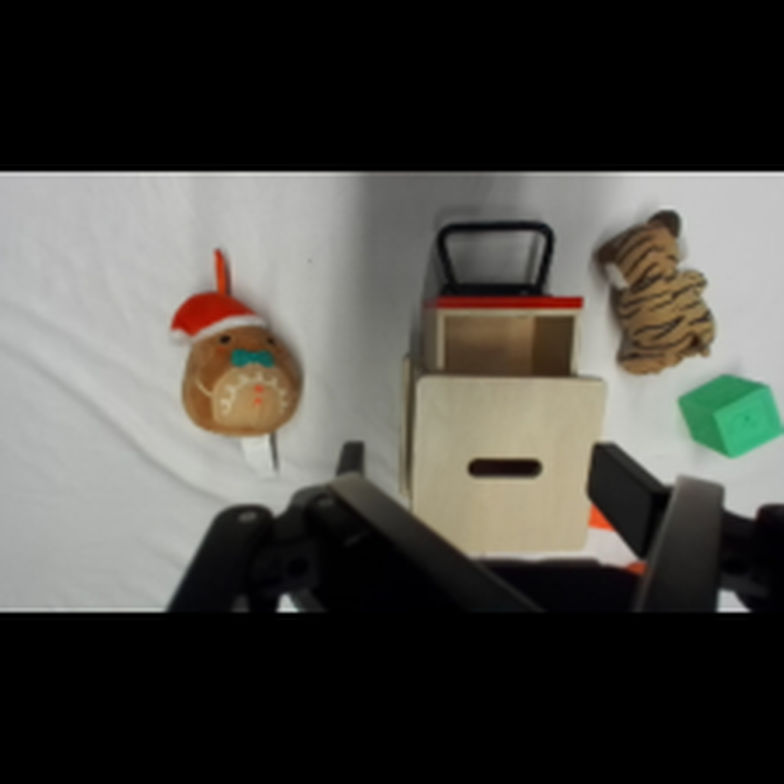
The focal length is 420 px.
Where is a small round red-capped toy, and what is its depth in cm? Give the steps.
Location: (239, 379)
Edges: (185, 305), (272, 433)
Size in pixels = √((272 - 185)² + (433 - 305)²) = 155 px
Physical size ≈ 13.4 cm
Depth = focal length · physical size / size in pixels = 420 · 13.4 / 155 = 36.3 cm
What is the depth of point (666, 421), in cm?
47.9
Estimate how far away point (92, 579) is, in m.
0.483
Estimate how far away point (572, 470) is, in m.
0.361
